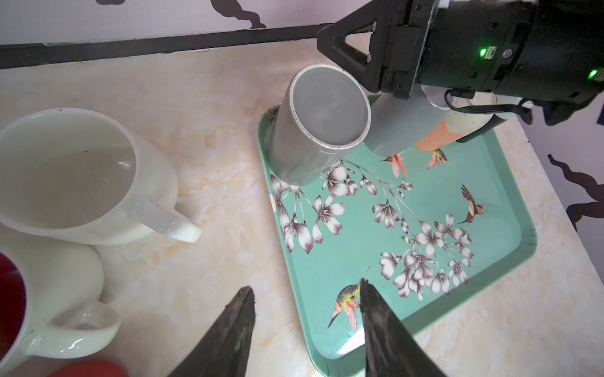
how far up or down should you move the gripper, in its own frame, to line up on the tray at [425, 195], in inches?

You'd move 3.3 in down.

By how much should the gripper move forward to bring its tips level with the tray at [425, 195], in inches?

Around 8.9 in to go.

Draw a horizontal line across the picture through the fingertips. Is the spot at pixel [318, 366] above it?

No.

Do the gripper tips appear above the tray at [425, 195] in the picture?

No.

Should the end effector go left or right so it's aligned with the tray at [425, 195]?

Right.

